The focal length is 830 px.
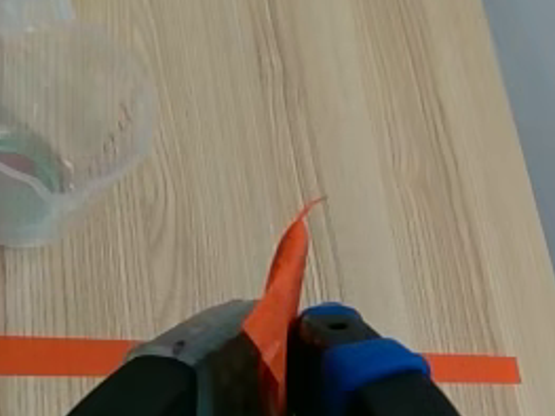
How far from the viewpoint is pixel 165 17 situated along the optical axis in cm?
55.5

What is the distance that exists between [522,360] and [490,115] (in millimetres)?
210

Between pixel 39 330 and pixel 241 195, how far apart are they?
0.506 feet

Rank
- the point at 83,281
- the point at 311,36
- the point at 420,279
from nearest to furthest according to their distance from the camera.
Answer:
the point at 83,281 < the point at 420,279 < the point at 311,36

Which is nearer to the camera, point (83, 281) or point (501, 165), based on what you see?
point (83, 281)

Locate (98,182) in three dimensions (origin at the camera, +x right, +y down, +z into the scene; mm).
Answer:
(-86, -11, 417)

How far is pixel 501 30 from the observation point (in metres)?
1.01

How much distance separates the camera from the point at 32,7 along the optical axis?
509mm

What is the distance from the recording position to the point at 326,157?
0.56 m

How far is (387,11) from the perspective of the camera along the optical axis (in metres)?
0.67

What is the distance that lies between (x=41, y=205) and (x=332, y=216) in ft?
0.67

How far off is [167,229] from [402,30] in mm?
287

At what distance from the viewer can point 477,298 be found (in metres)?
0.57

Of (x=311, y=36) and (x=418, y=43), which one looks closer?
(x=311, y=36)

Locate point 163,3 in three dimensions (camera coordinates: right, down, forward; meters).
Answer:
(-0.071, -0.129, 0.560)

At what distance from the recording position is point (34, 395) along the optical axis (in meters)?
0.40

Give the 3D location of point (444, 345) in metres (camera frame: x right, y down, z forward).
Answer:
(0.111, 0.091, 0.536)

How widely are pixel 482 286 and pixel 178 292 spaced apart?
0.754 ft

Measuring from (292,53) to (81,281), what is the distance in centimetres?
24.0

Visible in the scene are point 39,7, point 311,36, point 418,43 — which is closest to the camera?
point 39,7

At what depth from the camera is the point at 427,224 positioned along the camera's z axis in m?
0.58

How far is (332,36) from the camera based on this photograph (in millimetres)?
622
